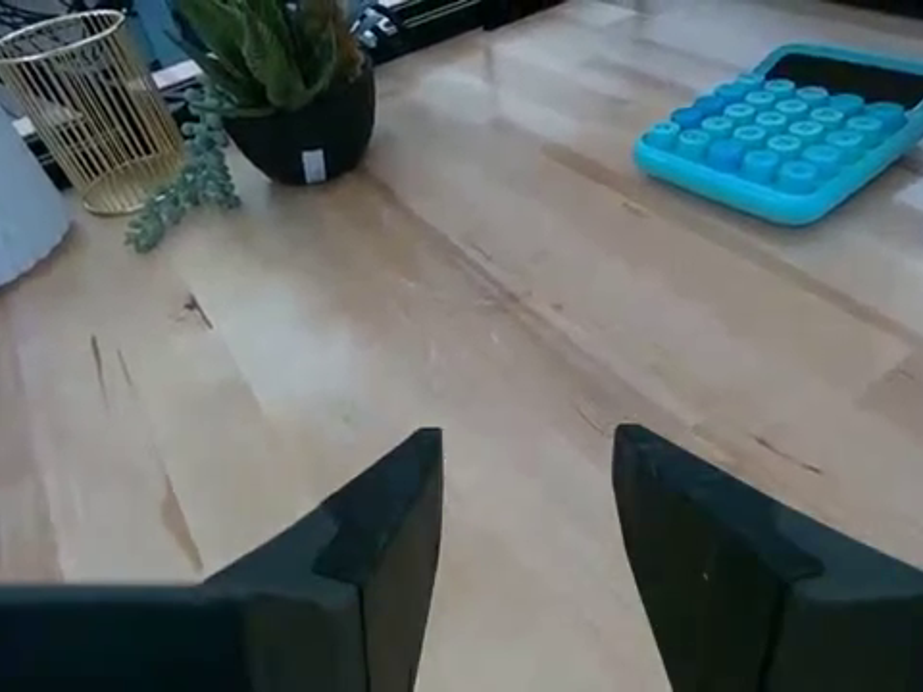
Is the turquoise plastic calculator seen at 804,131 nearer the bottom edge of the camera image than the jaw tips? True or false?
false
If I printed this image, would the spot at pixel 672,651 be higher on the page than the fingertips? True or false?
false
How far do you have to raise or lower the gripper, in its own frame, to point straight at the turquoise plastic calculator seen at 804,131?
47 mm up
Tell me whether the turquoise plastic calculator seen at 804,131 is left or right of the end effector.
right
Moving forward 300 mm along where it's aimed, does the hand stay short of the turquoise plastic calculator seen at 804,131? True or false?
false
